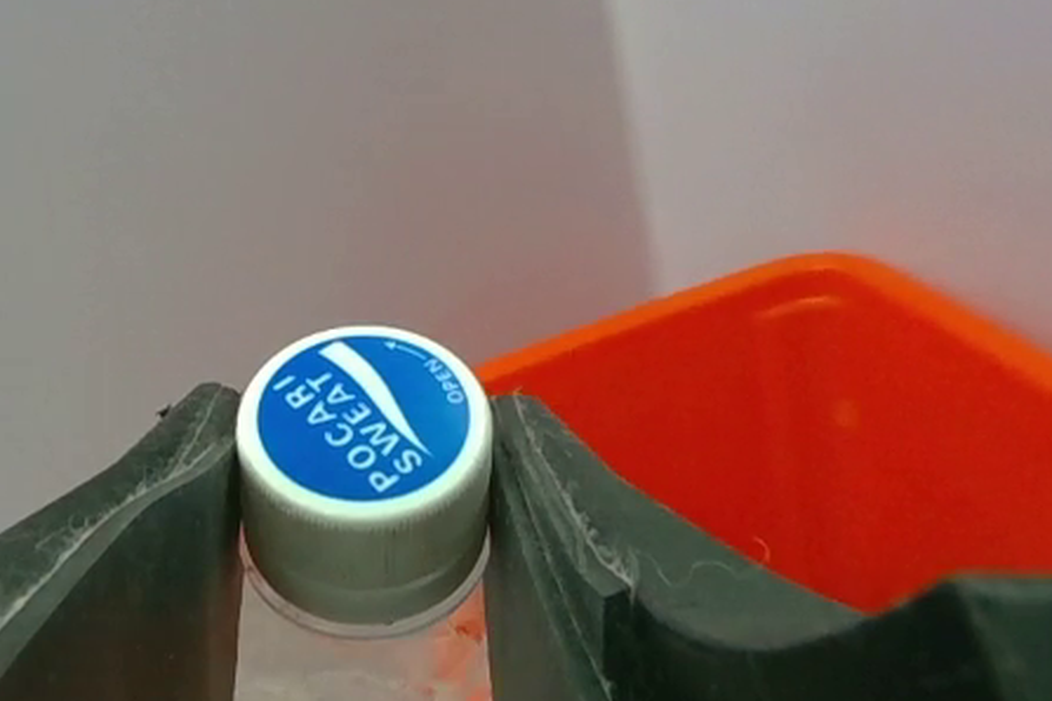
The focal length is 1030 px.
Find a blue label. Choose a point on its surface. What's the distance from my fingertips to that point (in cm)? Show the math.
Where the fingertips would meet: pixel (362, 406), depth ≈ 14.9 cm
Blue label: pixel (365, 417), depth ≈ 11.3 cm
Forward = object depth - fingertip depth = 11.3 - 14.9 = -3.6 cm
Right of the fingertips ≈ 0.1 cm
Down from the fingertips ≈ -0.3 cm
Total distance = sqrt(forward^2 + right^2 + down^2) = sqrt((-3.6)^2 + 0.1^2 + (-0.3)^2) = 3.6 cm
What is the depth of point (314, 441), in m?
0.111
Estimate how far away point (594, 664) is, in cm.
7.3
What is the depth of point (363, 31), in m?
0.609
